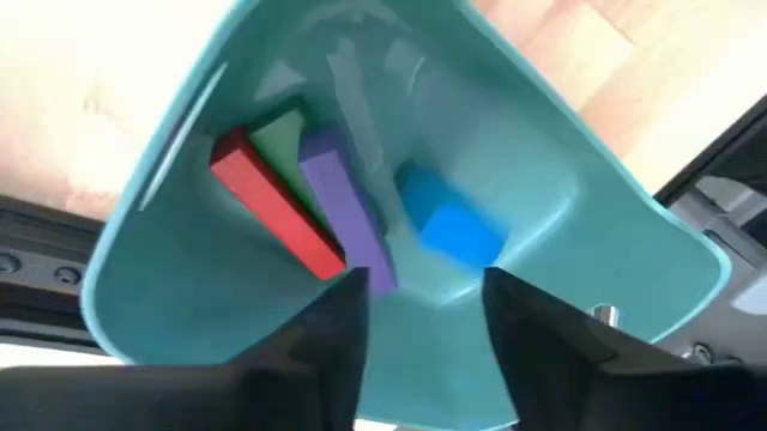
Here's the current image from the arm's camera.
### Suppose the green bar at (285, 137) is moved to where the blue block at (450, 222) now sits. Which way does it go in the image, right or left? Format: JSON
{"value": "right"}

### Suppose the blue block at (450, 222) is to be moved into the red bar at (276, 205)'s column of the photo. Is the needed shift toward the right? Format: JSON
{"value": "no"}

